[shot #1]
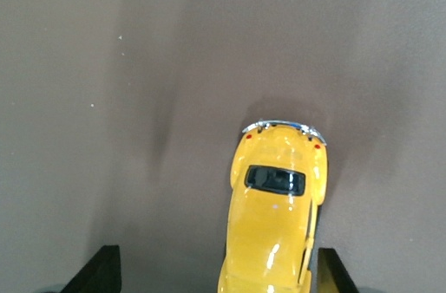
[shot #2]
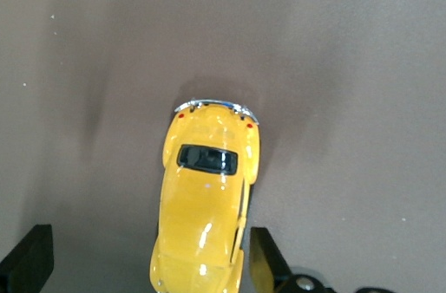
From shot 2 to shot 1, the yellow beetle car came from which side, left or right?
left
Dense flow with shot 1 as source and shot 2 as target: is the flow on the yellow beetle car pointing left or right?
left
